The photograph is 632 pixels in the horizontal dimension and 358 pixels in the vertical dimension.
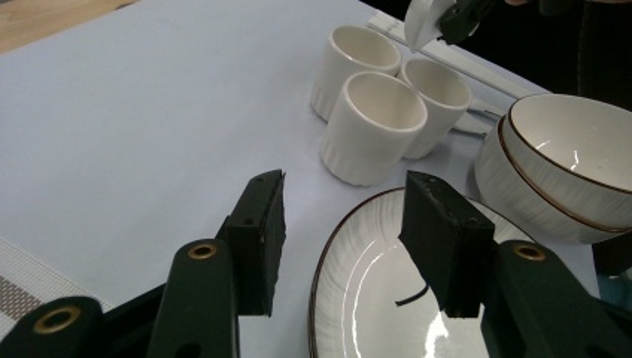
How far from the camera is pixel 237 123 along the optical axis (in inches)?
10.52

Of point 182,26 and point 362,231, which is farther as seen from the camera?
point 182,26

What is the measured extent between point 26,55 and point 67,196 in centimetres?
14.2

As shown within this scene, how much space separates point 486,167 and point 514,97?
22.8 cm

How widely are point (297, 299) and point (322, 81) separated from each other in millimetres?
172

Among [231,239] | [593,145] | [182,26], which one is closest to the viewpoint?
[231,239]

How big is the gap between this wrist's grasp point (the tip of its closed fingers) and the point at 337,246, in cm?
7.5

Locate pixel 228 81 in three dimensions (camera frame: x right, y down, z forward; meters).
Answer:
(-0.080, -0.090, 0.295)

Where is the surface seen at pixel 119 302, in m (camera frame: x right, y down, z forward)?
(-0.104, 0.065, 0.169)

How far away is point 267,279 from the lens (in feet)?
0.240

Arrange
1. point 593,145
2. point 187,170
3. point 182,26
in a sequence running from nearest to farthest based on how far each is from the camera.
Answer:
point 187,170, point 593,145, point 182,26

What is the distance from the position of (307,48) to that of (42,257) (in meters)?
0.301

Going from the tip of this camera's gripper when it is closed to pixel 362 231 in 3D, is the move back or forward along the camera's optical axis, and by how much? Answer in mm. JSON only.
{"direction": "forward", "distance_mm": 88}

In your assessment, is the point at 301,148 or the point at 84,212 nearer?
the point at 84,212

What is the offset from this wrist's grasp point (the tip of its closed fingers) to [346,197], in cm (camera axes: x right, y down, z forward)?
(1.4, 0.7, 13.7)

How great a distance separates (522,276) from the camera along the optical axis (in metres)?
0.061

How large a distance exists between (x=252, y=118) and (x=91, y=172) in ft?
0.402

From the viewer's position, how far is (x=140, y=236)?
19.3 cm

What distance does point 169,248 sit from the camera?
0.632 feet

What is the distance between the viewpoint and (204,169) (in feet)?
0.762

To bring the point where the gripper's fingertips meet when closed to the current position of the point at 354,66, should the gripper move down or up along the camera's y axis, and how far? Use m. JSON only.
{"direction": "up", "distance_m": 0.092}

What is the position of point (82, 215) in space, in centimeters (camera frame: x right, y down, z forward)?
(-13.9, 2.2, 19.1)

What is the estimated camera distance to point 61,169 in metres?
0.204

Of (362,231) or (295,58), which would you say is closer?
(362,231)

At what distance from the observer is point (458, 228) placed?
7.3cm

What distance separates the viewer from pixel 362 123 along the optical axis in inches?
8.15

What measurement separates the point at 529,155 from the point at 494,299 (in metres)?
0.180
